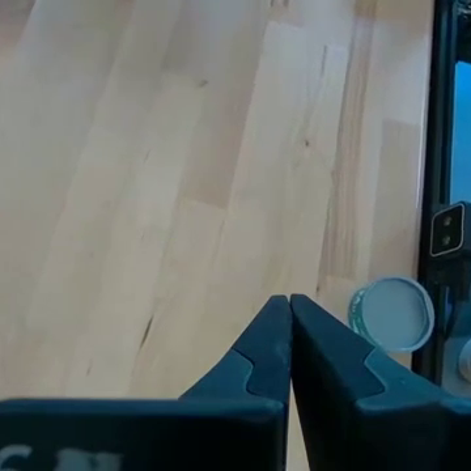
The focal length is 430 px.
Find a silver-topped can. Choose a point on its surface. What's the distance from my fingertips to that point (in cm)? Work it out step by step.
Where the fingertips would meet: at (283, 313), depth ≈ 11.0 cm
Silver-topped can: at (394, 314), depth ≈ 35.7 cm
Forward = object depth - fingertip depth = 35.7 - 11.0 = 24.7 cm
Right of the fingertips ≈ 11.7 cm
Down from the fingertips ≈ 4.4 cm
Distance = sqrt(forward^2 + right^2 + down^2) = sqrt(24.7^2 + 11.7^2 + 4.4^2) = 27.7 cm
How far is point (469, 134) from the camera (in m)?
1.499
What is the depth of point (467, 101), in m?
1.537
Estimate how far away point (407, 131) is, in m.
0.446
